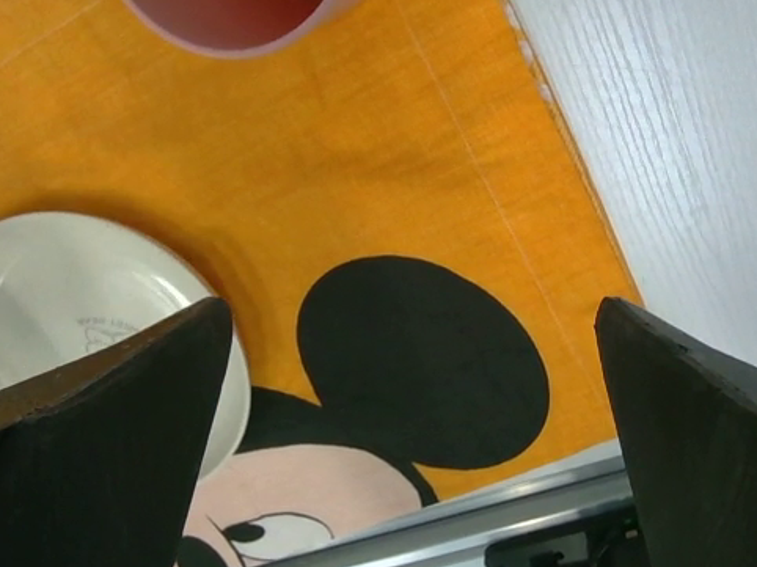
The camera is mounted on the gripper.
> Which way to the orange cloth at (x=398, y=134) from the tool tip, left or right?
left
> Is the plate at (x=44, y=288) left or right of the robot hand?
left
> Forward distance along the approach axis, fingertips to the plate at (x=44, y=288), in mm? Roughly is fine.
about 129 mm
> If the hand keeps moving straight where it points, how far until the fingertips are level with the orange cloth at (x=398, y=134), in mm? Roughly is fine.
about 167 mm
